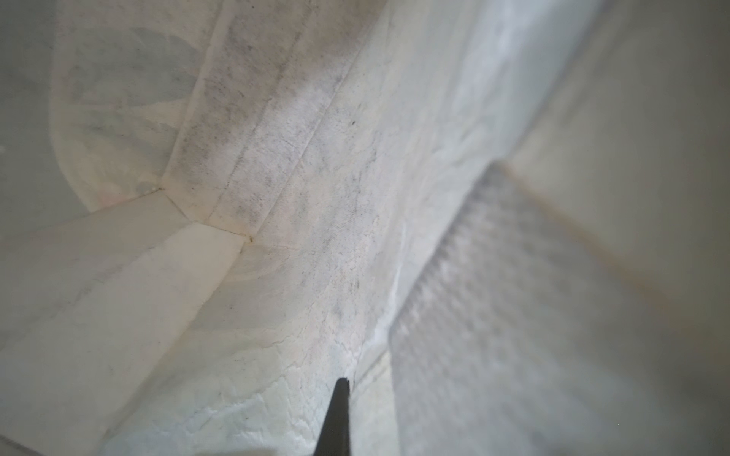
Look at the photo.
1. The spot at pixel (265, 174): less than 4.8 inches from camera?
No
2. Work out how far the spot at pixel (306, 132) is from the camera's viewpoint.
16.5 centimeters
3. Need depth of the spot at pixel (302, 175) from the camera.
17.5 centimeters
